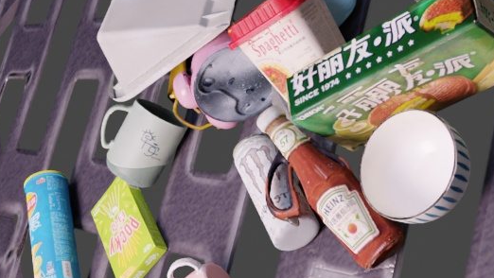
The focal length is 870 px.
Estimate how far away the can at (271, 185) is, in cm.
104.4
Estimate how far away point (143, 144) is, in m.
1.20
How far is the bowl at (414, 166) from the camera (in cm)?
89.7
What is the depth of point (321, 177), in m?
0.92
